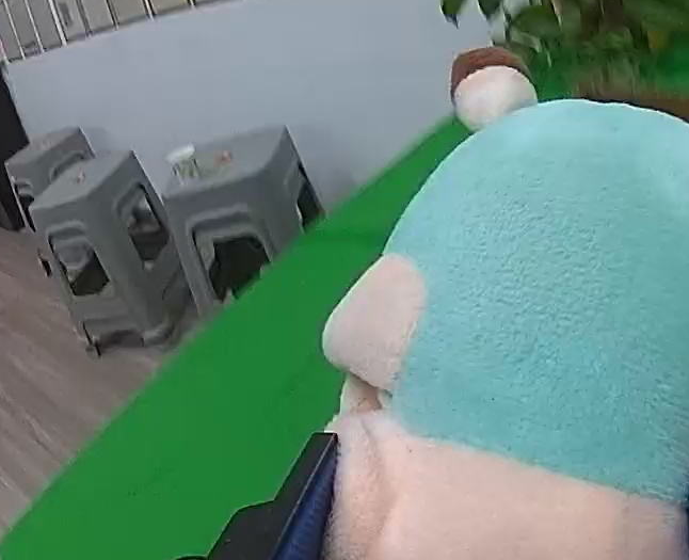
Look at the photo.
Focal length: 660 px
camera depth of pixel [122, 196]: 1828 mm.
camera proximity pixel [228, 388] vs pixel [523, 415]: Pixel [523, 415].
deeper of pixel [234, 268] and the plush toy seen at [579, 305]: Pixel [234, 268].
